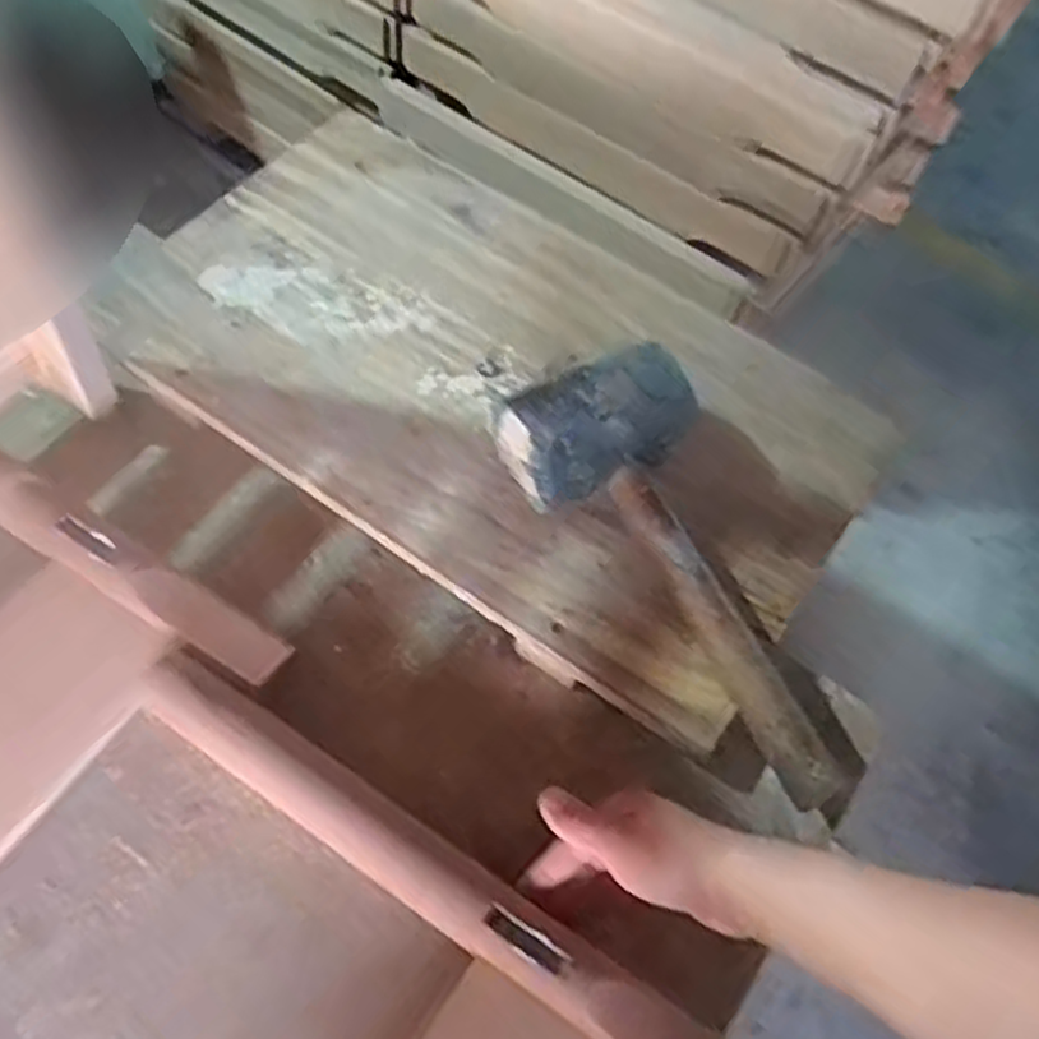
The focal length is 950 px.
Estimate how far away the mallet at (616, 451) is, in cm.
64.8
